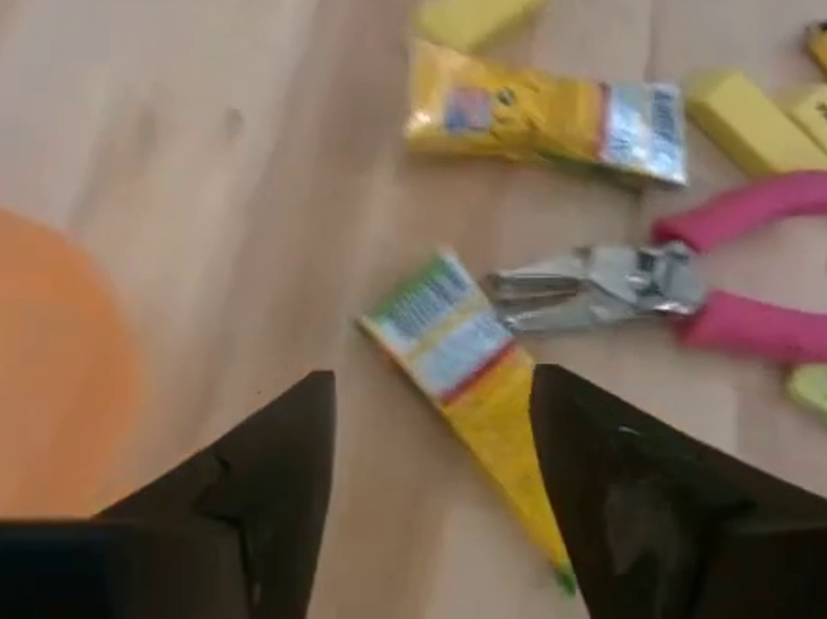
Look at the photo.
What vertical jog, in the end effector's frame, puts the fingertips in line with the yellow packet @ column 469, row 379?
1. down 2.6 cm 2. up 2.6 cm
1
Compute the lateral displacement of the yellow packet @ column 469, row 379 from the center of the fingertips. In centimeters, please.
right 1.3 cm
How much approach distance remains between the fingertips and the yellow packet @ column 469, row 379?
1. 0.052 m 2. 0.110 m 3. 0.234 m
1
